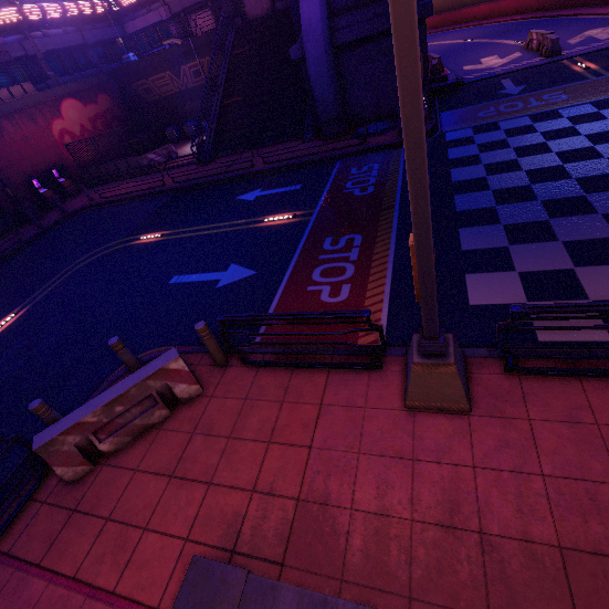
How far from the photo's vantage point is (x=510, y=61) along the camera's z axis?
1933 centimetres

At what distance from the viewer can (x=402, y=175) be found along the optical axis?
11806mm

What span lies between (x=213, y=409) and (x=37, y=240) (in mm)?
18061

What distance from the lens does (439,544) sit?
12.9ft

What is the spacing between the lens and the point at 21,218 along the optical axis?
68.3ft

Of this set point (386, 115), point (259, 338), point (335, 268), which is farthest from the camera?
point (386, 115)

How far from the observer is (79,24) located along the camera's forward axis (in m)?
25.0

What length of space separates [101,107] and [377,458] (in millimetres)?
32259

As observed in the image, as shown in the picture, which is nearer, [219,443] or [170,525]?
[170,525]

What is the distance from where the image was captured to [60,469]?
560 cm

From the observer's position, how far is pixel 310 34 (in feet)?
47.4

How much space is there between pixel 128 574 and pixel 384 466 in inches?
137

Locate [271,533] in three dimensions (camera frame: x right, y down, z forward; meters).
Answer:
(-0.42, 2.80, 4.46)

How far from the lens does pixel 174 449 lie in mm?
5765

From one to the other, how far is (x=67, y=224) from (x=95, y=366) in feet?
46.9

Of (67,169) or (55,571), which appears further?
(67,169)

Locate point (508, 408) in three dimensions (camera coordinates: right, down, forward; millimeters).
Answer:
(2711, 1372, 4823)

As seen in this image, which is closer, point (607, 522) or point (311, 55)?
point (607, 522)

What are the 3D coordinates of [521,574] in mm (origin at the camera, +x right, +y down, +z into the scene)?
(2100, 2614, 3595)

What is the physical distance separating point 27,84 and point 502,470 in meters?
30.9

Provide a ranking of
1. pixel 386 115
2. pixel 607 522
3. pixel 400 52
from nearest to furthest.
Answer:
pixel 400 52, pixel 607 522, pixel 386 115

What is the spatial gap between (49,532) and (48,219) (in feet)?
67.2

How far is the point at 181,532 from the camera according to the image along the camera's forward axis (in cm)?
475
